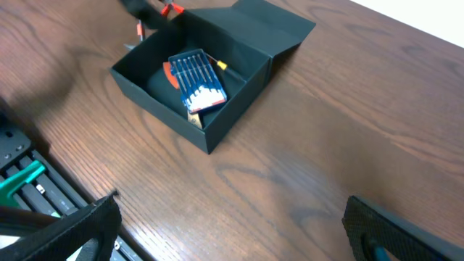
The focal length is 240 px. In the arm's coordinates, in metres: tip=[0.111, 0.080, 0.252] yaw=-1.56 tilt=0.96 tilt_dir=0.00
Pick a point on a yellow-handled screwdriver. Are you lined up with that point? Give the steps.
Yellow-handled screwdriver: pixel (221, 64)
Going straight down, the gripper lands at: (226, 251)
Gap right in the picture ≈ -0.015 m
Gap up in the picture ≈ 0.325 m
Picture right, in the arm's axes = (cos(yaw), sin(yaw)) = (cos(-1.56), sin(-1.56)) = (0.011, -1.000)
Picture up, in the arm's axes = (-sin(yaw), cos(yaw)) = (1.000, 0.011)
Move = gap right × picture right + gap up × picture up = -0.015 × (0.011, -1.000) + 0.325 × (1.000, 0.011) = (0.325, 0.019) m
New position = tip + move = (0.111, 0.080) + (0.325, 0.019) = (0.436, 0.099) m
Length of the move = √(0.325² + 0.019²) = 0.326 m
Lined up (within 0.02 m)? 0.326 ≥ 0.02, so no
